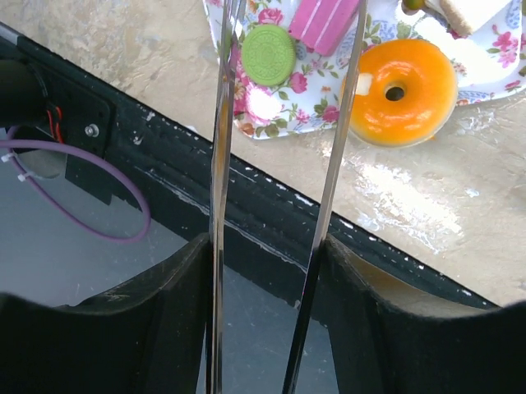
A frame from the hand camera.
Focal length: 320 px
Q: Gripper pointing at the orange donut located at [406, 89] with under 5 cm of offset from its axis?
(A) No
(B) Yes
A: A
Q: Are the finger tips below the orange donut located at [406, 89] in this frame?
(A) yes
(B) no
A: A
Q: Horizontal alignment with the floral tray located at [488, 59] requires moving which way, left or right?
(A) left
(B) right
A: B
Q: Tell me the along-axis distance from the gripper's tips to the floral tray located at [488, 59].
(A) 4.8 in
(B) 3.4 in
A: A
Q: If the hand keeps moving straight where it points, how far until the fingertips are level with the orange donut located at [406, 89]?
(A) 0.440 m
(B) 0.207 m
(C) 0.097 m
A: C
